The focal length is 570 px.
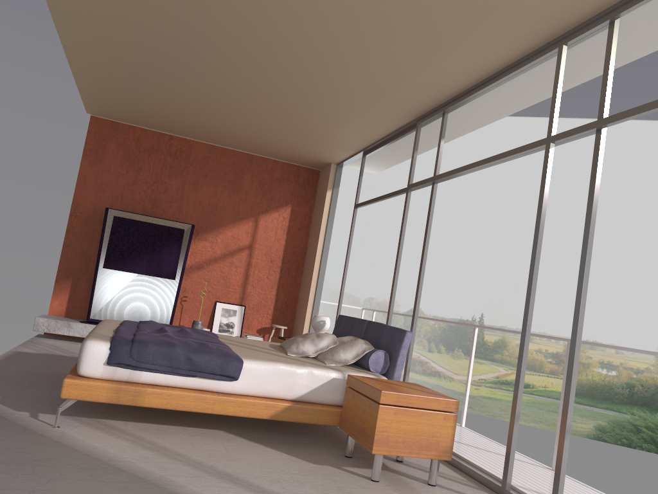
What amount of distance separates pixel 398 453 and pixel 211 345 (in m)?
1.52

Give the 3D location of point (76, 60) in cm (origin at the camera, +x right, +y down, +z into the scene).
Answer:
(-270, -199, 608)

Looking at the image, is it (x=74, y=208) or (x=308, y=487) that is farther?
(x=74, y=208)

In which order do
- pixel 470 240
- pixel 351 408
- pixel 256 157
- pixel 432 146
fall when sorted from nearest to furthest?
pixel 351 408, pixel 432 146, pixel 256 157, pixel 470 240

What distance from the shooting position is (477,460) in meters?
4.26

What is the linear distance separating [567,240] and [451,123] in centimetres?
1898

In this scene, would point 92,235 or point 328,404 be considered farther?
point 92,235

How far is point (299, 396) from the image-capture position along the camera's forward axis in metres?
4.13

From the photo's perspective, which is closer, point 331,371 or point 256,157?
point 331,371

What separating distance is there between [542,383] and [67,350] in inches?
789

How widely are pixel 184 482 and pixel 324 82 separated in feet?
12.8

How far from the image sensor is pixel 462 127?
6.16 metres

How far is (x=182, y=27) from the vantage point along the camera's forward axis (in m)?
4.87

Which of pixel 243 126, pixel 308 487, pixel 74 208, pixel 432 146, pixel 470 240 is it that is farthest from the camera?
pixel 470 240

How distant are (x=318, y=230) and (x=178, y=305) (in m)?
2.35

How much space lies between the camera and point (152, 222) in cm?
797

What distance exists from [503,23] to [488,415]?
2159cm

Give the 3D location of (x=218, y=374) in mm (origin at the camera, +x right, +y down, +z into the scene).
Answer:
(-756, 871, 3911)

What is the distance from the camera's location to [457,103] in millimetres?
5338

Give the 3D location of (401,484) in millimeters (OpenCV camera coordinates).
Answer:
(457, 1499, 3606)

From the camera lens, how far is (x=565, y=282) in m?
22.9

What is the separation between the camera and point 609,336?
72.2 feet

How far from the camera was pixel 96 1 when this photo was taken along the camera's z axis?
184 inches
